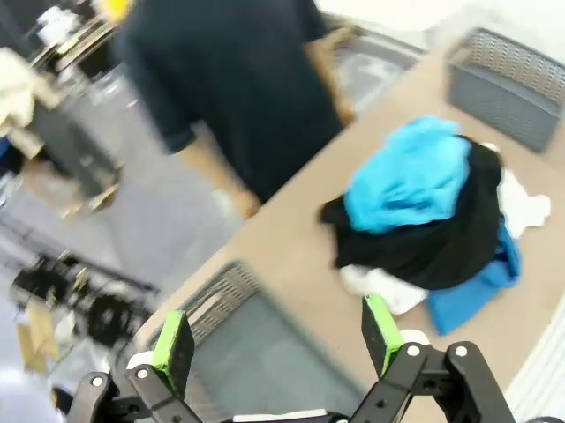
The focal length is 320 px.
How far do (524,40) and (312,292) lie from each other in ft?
6.287

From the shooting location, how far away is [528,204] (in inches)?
19.01

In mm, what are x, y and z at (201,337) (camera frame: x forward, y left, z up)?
(546, 145, -229)

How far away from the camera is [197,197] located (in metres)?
1.983

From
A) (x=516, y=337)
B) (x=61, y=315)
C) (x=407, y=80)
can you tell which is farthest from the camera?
(x=61, y=315)

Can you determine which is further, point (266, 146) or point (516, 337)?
point (266, 146)

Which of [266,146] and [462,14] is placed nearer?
[266,146]

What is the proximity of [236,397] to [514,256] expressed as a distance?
0.513 meters

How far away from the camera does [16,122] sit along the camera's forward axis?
1388mm

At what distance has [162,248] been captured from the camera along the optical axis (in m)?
1.863

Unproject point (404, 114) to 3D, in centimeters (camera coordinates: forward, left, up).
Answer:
(68.8, -29.1, 23.2)

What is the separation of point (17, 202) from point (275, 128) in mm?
3974

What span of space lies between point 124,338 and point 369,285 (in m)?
1.686

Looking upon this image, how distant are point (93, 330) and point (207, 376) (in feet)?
5.375

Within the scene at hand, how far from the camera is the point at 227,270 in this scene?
491mm

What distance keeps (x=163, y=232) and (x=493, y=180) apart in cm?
185.4

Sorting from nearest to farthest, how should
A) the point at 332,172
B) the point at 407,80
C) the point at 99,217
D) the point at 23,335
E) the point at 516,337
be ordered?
the point at 516,337 → the point at 332,172 → the point at 407,80 → the point at 23,335 → the point at 99,217

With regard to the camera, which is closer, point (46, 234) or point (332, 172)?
point (332, 172)

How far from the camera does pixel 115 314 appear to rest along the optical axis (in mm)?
1710

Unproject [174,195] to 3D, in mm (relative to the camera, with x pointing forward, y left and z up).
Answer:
(2068, 716, 118)

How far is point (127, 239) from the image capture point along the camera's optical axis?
6.587 ft

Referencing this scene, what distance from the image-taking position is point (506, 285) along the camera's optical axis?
1.285 feet

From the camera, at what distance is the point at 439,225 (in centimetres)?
41.9
